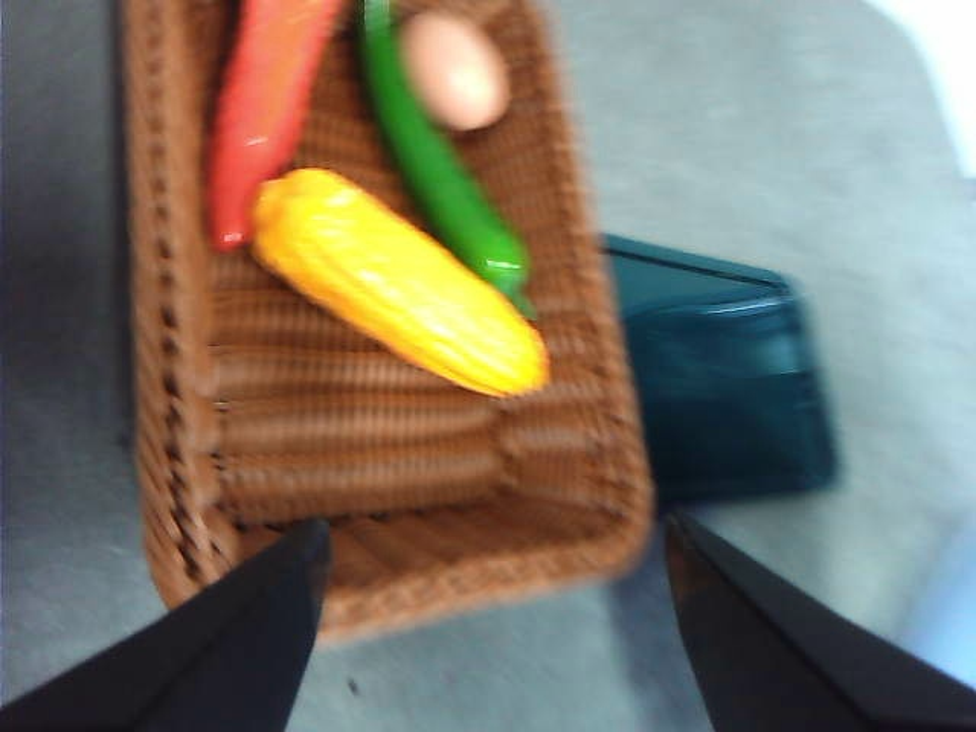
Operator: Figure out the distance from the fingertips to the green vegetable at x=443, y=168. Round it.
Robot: 23 centimetres
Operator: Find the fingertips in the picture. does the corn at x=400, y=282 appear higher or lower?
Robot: higher
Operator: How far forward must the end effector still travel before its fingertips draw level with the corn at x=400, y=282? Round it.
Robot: 15 centimetres
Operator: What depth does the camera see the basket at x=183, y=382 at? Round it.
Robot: 20 centimetres
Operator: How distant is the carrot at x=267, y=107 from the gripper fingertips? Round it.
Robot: 21 centimetres
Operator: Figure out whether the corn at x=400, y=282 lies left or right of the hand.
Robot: left
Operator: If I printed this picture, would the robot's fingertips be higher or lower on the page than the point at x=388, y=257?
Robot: lower
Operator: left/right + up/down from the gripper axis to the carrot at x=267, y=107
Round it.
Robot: left by 9 centimetres, up by 7 centimetres
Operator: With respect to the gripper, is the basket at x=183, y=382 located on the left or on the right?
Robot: left
